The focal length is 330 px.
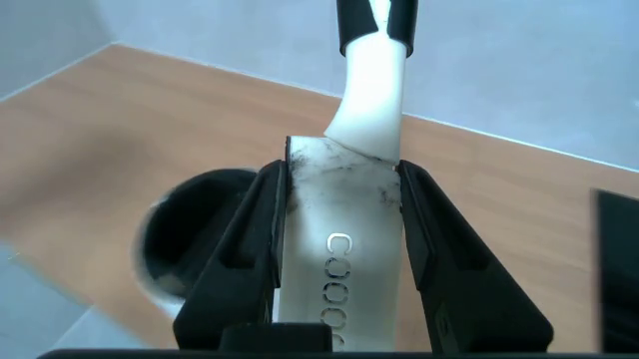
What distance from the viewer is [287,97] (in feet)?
2.63

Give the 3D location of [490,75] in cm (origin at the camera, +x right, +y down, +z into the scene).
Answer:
(29.3, -17.6, 56.2)

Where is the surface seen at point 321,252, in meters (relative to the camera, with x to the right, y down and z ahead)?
(0.001, 0.026, 0.115)

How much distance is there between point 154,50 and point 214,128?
43.0 cm

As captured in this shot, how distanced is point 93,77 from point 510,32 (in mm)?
1047

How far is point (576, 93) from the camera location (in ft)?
1.70

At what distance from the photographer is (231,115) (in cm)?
77.7

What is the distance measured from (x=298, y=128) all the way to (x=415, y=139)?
245 millimetres

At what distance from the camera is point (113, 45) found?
1016 millimetres

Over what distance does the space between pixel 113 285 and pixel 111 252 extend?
2.54 inches

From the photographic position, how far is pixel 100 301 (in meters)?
0.47

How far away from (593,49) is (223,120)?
68.2 centimetres

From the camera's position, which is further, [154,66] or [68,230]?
[154,66]

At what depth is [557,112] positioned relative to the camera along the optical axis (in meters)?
0.55

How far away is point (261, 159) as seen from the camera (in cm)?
65.2

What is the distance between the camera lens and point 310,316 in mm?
116

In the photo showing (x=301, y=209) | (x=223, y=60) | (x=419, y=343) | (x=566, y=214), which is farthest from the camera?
(x=223, y=60)

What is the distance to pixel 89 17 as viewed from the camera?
3.088 ft

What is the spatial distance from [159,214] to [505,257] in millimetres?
468

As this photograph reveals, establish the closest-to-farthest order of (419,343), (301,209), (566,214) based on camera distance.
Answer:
1. (301,209)
2. (419,343)
3. (566,214)

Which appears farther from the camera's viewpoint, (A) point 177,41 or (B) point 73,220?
(A) point 177,41

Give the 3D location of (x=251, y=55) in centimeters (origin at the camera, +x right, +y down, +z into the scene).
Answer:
(-16.4, -29.8, 79.8)
